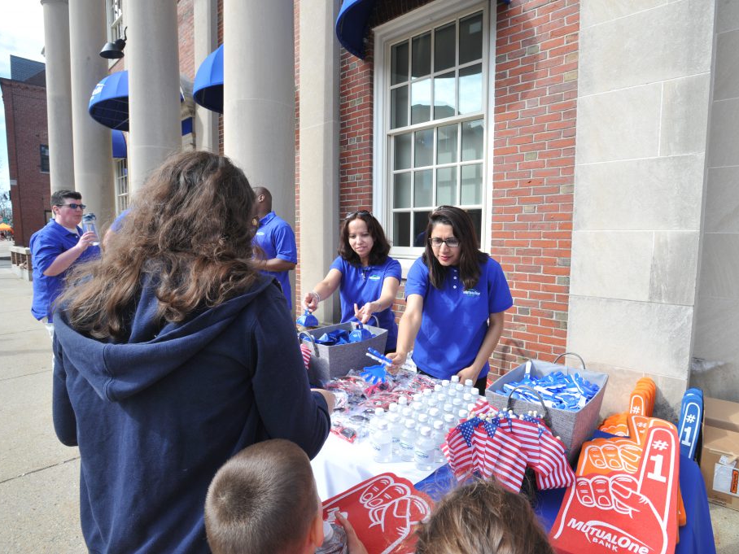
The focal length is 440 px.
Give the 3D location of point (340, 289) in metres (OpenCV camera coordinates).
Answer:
(-0.22, 0.10, 3.49)

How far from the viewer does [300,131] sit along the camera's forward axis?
258 inches

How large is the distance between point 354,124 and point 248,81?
150 cm

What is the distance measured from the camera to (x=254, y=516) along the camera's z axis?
0.90 m

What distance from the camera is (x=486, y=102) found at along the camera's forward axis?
15.8 feet

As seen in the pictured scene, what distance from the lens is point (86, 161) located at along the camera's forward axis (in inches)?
433

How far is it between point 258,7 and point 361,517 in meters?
5.56

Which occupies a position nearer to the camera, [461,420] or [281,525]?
[281,525]

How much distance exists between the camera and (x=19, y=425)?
4.27m

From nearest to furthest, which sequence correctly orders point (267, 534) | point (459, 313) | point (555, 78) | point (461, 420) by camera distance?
point (267, 534)
point (461, 420)
point (459, 313)
point (555, 78)

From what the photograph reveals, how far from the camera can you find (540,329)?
14.6 feet

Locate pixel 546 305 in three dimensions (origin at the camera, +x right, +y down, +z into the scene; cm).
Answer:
(178, 29, 437)

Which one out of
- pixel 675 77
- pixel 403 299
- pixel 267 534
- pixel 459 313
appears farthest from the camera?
pixel 403 299

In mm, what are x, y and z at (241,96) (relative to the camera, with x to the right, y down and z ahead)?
(-1509, -2135, 5268)

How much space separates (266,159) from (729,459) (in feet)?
16.6

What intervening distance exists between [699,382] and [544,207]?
199 cm

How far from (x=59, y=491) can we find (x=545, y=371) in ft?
11.3

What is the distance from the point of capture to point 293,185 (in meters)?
5.56

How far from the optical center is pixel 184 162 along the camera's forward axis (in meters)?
1.19

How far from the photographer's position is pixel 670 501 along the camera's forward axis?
1.33m

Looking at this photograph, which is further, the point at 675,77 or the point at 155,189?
the point at 675,77

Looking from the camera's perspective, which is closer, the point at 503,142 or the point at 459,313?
the point at 459,313

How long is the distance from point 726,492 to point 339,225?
16.3 ft
